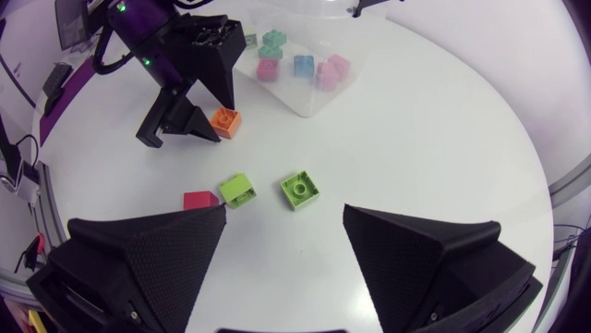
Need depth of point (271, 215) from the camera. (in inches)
8.9 in

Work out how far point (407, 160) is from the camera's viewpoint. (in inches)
10.0 in

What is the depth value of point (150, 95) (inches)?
12.7 in

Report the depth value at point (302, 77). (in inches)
8.9 in

